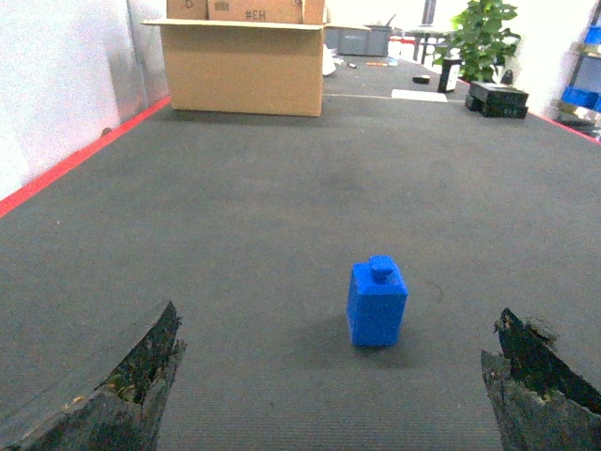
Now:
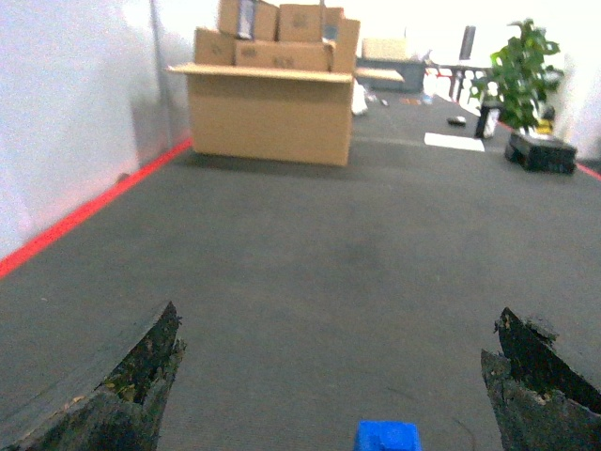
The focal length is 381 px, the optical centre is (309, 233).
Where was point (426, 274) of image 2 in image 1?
[399, 191]
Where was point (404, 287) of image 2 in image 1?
[380, 200]
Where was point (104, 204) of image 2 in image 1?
[94, 152]
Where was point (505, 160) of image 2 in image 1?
[465, 108]
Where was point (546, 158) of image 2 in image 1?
[501, 102]
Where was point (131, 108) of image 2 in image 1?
[109, 64]
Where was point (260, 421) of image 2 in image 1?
[269, 289]
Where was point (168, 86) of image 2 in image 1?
[142, 47]
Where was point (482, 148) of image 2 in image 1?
[445, 100]
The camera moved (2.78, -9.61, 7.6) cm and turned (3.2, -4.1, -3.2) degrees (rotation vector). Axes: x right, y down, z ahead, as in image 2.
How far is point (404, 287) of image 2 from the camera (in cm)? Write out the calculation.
Match in image 1: (380, 200)
Lens distortion: small
With the camera's turn undone = (380, 200) rotated by (-3.2, 4.1, 3.2) degrees = (410, 226)
Parallax in y = 226 - 287 = -61 px
Pixels from centre = 226 - 233 = -7 px
Depth = (focal length * move down - pixels from centre * move ahead) / parallax = (381 * (-9.61) - (-7) * 7.6) / (-61) = (-3661.41 - (-53.2)) / (-61) = -3608.21 / (-61) = 59.2 cm
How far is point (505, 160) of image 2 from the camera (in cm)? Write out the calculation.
Match in image 1: (465, 108)
Lens distortion: small
With the camera's turn undone = (465, 108) rotated by (-3.2, 4.1, 3.2) degrees = (501, 137)
Parallax in y = 137 - 160 = -23 px
Pixels from centre = 137 - 233 = -96 px
Depth = (focal length * move down - pixels from centre * move ahead) / parallax = (381 * (-9.61) - (-96) * 7.6) / (-23) = (-3661.41 - (-729.6)) / (-23) = -2931.81 / (-23) = 127.5 cm
